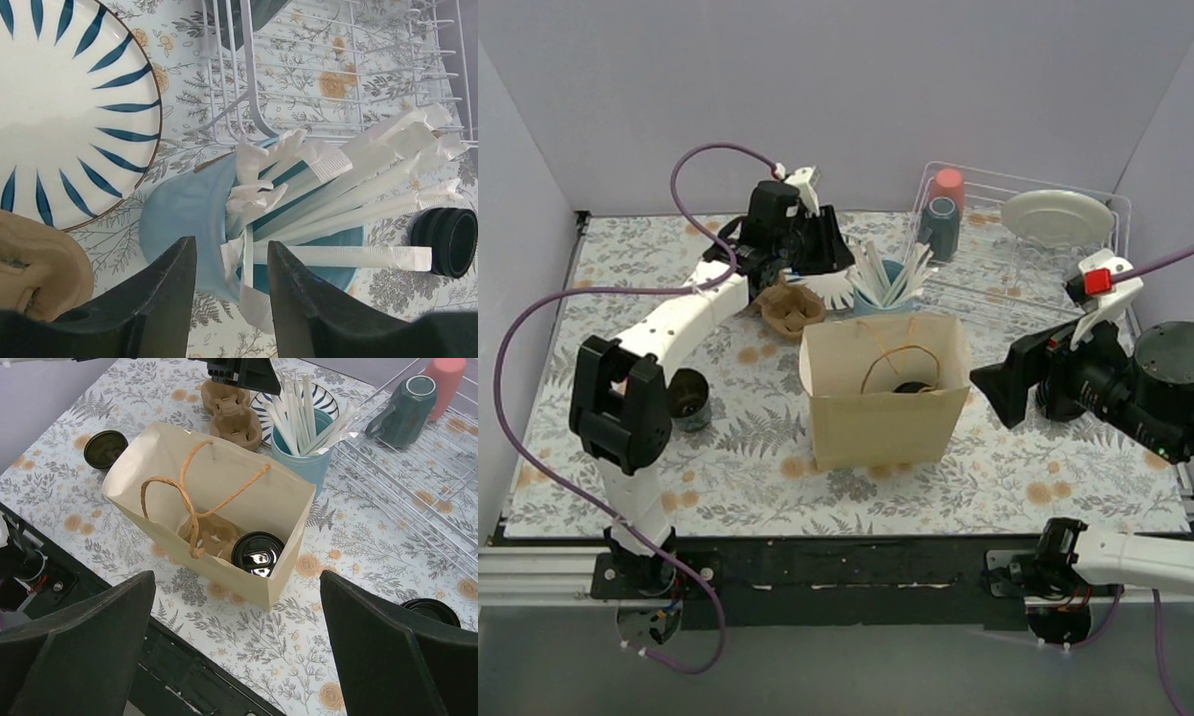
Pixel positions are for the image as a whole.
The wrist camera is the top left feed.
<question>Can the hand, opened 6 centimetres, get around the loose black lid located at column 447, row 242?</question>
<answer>Nope.</answer>
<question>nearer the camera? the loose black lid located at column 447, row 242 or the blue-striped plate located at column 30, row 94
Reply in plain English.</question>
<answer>Of the loose black lid located at column 447, row 242 and the blue-striped plate located at column 30, row 94, the camera is closer to the blue-striped plate.</answer>
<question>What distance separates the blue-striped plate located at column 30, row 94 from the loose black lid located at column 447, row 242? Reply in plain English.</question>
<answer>The estimated distance from the loose black lid located at column 447, row 242 to the blue-striped plate located at column 30, row 94 is 0.467 metres.</answer>
